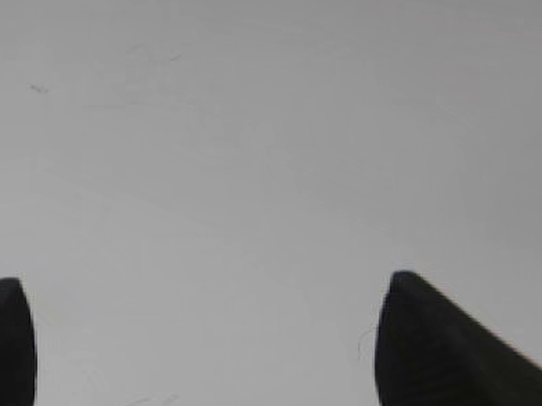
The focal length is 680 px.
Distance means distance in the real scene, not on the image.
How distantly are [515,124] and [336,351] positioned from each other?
205 mm

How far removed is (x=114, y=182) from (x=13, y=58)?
5.15 inches

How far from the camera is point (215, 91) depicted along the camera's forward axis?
1.461 ft

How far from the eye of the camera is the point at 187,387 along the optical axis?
0.325 metres

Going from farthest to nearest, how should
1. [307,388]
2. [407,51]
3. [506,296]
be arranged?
[407,51] > [506,296] > [307,388]

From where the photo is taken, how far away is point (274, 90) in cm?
45.1

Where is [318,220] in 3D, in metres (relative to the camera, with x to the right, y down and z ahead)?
(0.027, 0.010, 0.391)

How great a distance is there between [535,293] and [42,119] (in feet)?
0.998

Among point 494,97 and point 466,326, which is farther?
point 494,97

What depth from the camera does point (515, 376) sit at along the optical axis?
0.289 feet

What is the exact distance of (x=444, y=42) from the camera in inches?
19.45

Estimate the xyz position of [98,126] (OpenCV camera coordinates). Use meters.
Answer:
(-0.108, -0.048, 0.418)

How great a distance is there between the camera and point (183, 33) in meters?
0.477

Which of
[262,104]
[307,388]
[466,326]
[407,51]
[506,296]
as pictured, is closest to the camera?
[466,326]

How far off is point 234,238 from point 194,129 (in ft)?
0.281

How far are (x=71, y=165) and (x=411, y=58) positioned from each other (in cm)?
24.5

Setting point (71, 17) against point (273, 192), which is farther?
point (71, 17)

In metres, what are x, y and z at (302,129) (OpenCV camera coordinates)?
(0.020, -0.047, 0.432)

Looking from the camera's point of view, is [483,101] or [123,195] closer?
[123,195]

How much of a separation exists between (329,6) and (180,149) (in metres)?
0.179

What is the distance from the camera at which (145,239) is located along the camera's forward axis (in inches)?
14.66

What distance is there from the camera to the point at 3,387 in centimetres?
10.2

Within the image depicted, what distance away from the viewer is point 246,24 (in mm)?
489
